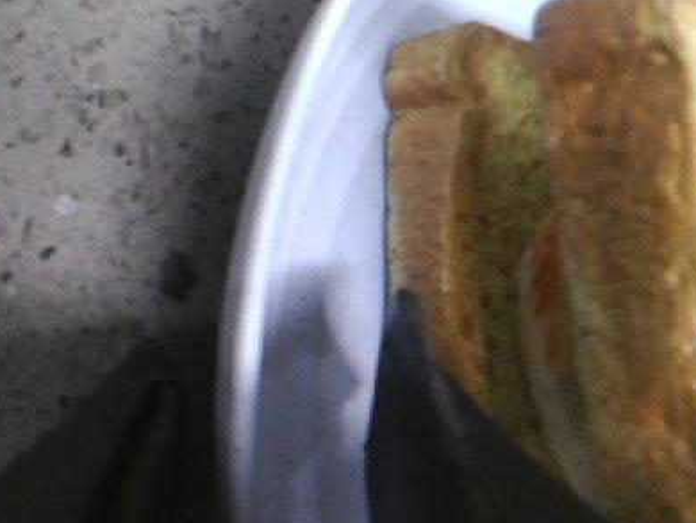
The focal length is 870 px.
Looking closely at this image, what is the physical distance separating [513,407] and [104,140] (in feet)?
0.242

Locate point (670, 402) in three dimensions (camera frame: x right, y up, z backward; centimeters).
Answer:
(3.8, -1.6, -10.7)

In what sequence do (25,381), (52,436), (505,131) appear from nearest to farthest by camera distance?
(52,436)
(25,381)
(505,131)

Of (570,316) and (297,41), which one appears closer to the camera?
(570,316)

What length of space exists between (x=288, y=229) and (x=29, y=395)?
0.044 m

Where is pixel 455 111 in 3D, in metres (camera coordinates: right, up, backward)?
(0.017, 0.024, -0.139)

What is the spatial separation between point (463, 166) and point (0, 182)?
2.71 inches

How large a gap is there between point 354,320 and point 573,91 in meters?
0.053

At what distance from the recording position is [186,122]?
0.132 metres

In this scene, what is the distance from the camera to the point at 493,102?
0.140 m

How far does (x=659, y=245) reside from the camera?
0.108 m

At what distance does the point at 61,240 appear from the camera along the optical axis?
119 mm

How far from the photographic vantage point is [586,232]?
0.114 m

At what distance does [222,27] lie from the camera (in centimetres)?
13.7

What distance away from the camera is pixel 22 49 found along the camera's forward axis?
0.383 ft

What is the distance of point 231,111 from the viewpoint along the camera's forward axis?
13.7 centimetres

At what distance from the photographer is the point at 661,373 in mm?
108

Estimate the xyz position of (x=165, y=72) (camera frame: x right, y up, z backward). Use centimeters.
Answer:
(-2.8, 2.9, -13.0)

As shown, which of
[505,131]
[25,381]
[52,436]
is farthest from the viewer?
[505,131]

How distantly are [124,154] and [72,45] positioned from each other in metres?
0.017

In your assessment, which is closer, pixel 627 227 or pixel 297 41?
pixel 627 227

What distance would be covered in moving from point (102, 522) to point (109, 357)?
4.4 cm

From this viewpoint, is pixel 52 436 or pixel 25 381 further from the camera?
pixel 25 381
